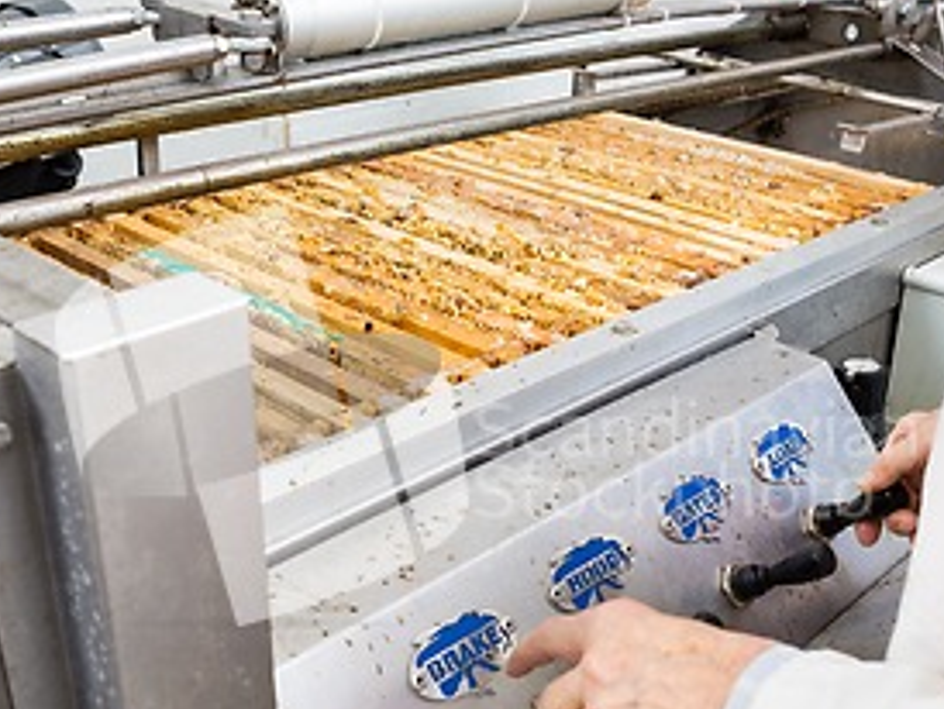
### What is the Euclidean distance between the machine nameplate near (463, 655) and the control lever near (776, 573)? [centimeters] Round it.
I get 27 cm.

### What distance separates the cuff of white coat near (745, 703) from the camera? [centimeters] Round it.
It's 92 cm away.

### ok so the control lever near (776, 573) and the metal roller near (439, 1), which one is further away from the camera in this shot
The metal roller is farther.

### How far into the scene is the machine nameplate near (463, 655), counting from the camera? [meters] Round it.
Maybe 1.06 m.

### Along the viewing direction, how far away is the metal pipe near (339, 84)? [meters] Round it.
Its depth is about 1.54 m.

